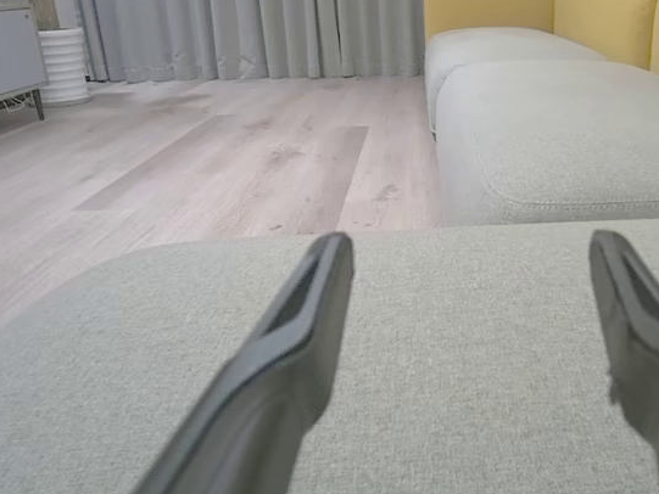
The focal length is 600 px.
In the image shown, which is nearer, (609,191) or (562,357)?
(562,357)

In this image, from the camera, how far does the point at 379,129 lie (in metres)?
2.376

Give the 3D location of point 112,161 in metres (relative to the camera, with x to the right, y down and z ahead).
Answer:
(-0.715, -0.296, 2.200)

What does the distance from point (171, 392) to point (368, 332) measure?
0.104 m

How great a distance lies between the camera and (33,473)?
294 mm

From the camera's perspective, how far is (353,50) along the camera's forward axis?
3642 mm

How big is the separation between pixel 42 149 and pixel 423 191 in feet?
4.963

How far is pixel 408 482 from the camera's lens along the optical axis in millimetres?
246

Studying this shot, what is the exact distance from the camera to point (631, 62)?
62.38 inches

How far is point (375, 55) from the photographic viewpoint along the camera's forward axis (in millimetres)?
3636

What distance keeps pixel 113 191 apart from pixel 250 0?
2.161 m

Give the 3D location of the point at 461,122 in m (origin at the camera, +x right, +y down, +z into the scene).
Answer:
(0.237, -0.229, 1.058)

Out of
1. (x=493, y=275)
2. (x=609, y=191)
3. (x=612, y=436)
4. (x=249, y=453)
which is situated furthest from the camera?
(x=609, y=191)

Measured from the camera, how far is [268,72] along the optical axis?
148.25 inches

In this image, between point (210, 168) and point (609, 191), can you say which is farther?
point (210, 168)

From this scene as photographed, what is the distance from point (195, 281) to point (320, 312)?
1.240 feet

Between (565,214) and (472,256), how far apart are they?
25.4cm

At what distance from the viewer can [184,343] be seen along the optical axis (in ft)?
1.216

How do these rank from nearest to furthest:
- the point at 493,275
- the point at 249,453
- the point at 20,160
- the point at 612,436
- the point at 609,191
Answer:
1. the point at 249,453
2. the point at 612,436
3. the point at 493,275
4. the point at 609,191
5. the point at 20,160

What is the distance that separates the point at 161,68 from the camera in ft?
12.598

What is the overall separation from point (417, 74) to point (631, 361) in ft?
12.139

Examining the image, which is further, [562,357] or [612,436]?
[562,357]

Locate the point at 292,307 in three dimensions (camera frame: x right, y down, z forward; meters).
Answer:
(-0.005, 0.009, 0.090)
